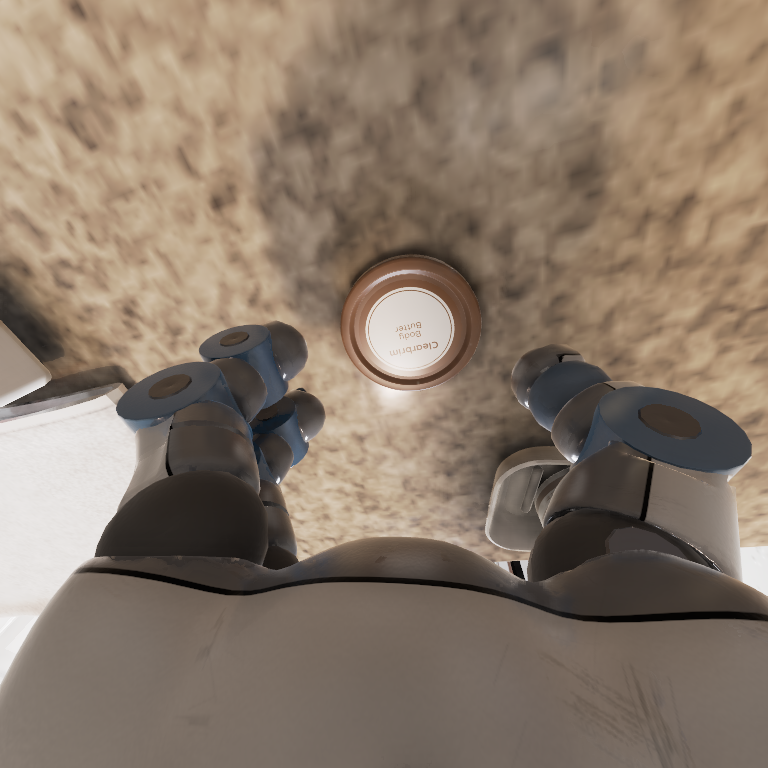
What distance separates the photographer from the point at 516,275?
13.8 cm

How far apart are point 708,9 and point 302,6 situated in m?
0.129

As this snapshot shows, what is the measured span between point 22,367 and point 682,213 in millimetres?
325

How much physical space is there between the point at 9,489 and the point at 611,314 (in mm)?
423

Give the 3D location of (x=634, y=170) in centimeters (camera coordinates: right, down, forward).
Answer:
(9.7, -8.2, 11.5)

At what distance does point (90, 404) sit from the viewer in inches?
6.83

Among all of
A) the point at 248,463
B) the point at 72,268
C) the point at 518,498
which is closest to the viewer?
the point at 248,463

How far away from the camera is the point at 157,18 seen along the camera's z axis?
10.4 centimetres

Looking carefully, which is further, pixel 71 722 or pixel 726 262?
pixel 726 262

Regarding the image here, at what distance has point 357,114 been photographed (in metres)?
0.113

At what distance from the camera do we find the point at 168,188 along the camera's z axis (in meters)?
0.131

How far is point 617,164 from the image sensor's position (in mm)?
115

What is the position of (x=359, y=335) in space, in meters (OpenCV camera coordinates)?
(-0.013, -0.025, 0.152)

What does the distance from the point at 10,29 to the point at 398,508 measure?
0.299 metres

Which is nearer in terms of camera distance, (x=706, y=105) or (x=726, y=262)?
(x=706, y=105)

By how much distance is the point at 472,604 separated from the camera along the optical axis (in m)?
0.030

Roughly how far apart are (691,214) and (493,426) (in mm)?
128

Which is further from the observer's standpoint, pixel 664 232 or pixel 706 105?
pixel 664 232

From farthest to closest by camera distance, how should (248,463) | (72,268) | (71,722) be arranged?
(72,268) > (248,463) > (71,722)

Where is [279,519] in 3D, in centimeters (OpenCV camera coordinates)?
(-2.8, 3.7, 8.1)

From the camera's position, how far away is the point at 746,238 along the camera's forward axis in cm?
12.4

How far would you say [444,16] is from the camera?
0.323 ft

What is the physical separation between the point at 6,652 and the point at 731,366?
1.661m
